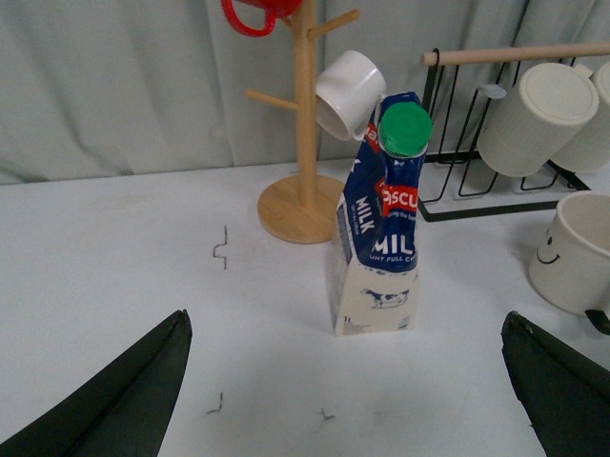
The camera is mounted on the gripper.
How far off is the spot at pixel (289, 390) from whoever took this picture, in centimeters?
31.0 centimeters.
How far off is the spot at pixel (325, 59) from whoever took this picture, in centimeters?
42.9 centimeters.
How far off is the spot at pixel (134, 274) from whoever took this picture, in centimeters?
40.7 centimeters.
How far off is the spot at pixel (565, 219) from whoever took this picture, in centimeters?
35.7 centimeters.
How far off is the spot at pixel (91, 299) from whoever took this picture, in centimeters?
38.4 centimeters.
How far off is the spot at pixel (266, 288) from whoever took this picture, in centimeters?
38.9 centimeters.
